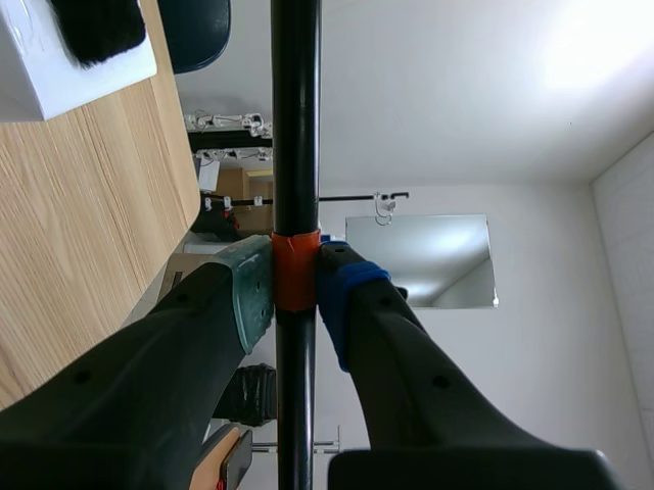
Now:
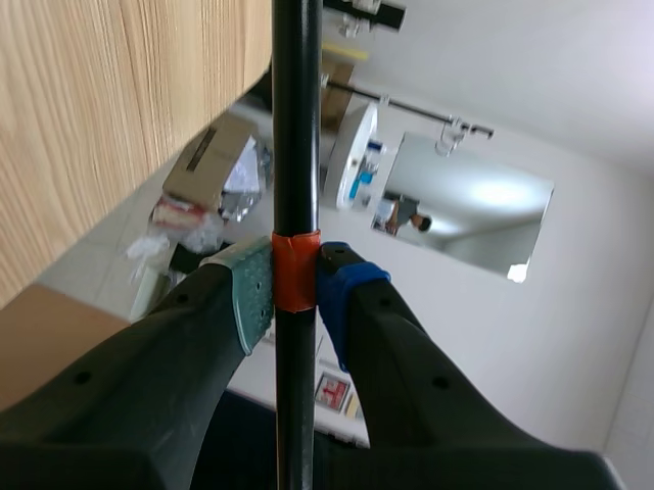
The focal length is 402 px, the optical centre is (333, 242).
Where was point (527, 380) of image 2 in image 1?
[544, 395]
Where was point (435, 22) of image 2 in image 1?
[333, 128]
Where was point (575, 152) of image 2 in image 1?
[490, 184]
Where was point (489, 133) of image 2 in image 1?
[406, 194]
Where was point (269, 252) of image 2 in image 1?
on the gripper
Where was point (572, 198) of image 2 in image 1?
[506, 221]
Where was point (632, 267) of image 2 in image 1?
[581, 259]
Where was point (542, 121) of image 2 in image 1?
[451, 170]
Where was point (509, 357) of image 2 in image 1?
[517, 381]
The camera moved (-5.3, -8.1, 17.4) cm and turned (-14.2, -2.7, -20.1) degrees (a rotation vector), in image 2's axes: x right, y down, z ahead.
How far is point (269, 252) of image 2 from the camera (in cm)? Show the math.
Same point in image 1: it moves with the camera, so can't triangulate
Depth by eye ≈ 11.9 cm
